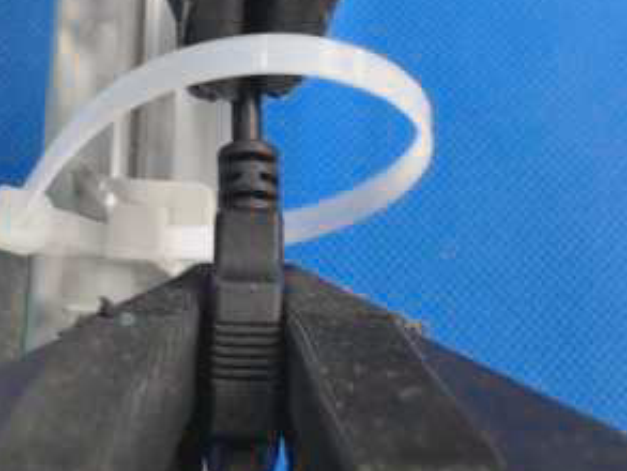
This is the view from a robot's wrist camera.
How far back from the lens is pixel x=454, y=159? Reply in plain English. About 24.6 centimeters from the camera.
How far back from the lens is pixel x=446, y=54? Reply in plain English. About 25.6 centimeters from the camera.
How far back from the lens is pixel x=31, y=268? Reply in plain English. About 19.9 centimeters from the camera.
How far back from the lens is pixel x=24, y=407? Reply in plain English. About 9.1 centimeters from the camera.
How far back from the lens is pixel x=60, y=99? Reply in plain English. About 21.4 centimeters from the camera.
